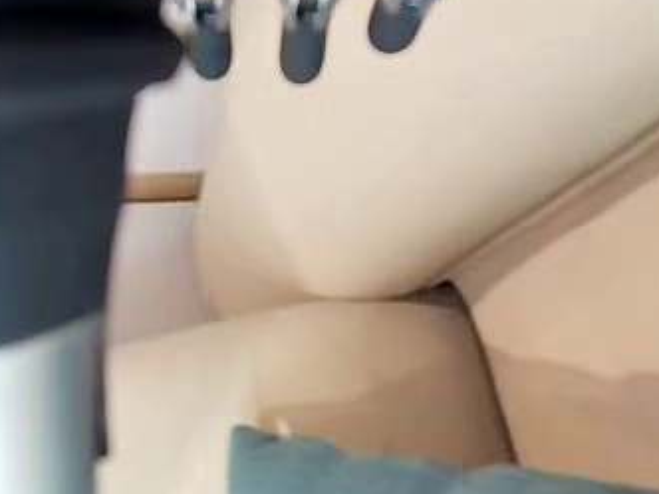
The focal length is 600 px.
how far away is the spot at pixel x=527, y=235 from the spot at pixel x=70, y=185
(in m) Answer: 0.520 m
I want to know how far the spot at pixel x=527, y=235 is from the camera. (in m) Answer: 0.561 m
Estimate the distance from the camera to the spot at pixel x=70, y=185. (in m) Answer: 0.081 m
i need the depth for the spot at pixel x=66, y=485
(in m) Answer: 0.116 m
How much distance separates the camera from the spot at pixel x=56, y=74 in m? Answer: 0.062 m
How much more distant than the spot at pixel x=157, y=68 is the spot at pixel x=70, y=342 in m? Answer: 0.041 m
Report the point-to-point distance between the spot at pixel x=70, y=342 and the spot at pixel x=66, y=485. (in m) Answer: 0.036 m
